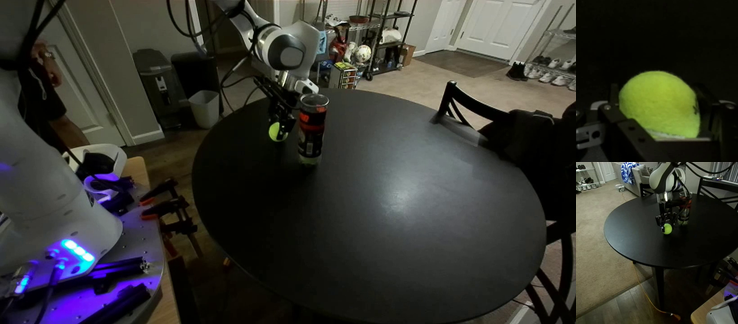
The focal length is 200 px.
Give the 3D distance separating the tennis ball located at x=660, y=104 and the spot at x=673, y=108. -> Just about 0.9 cm.
Determine whether the spot at x=714, y=158 or the spot at x=643, y=101 is closer to the camera. -> The spot at x=714, y=158 is closer to the camera.
Quick sanity check: the tennis ball located at x=660, y=104 more than 9 cm out from the camera? -> Yes
Which one's nearer, the spot at x=606, y=35 or the spot at x=669, y=116? -> The spot at x=669, y=116 is in front.
Along the viewing direction, how far away is the spot at x=696, y=104? -> 16.2 cm from the camera.
